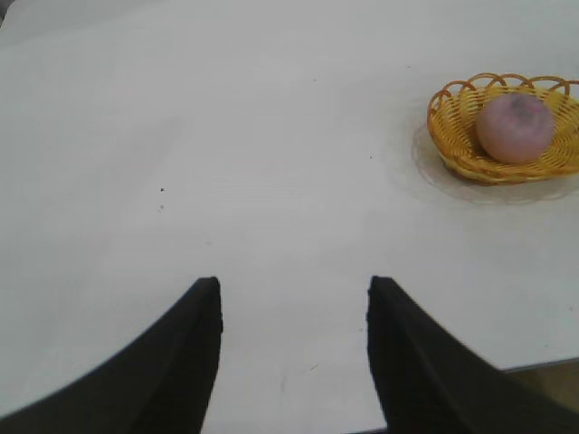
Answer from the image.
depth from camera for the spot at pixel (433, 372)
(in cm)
7.8 centimeters
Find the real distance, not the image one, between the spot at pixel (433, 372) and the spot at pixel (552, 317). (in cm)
31.7 centimeters
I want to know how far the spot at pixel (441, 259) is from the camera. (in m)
0.374 meters
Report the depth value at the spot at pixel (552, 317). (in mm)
344 millimeters
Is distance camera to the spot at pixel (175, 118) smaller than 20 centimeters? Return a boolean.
false
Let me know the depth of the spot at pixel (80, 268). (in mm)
370 millimeters
